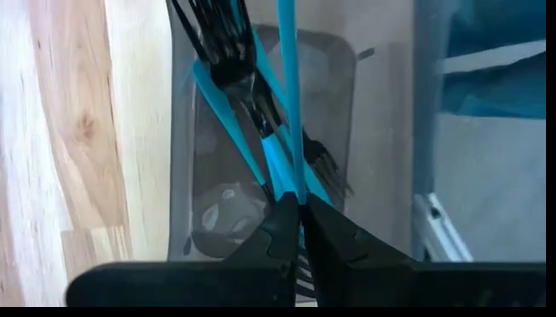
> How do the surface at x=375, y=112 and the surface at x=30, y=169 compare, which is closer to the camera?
surface at x=30, y=169
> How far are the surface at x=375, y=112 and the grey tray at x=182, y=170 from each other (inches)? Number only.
6.3
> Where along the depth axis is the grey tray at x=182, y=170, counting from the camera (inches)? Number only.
7.9
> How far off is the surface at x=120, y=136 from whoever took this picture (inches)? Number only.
7.4
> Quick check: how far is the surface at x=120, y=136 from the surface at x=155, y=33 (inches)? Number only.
2.9
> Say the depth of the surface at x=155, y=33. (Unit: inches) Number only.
7.3
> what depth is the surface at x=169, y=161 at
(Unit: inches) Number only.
7.8
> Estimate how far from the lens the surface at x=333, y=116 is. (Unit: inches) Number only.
8.6
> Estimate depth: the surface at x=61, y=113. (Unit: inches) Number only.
7.0
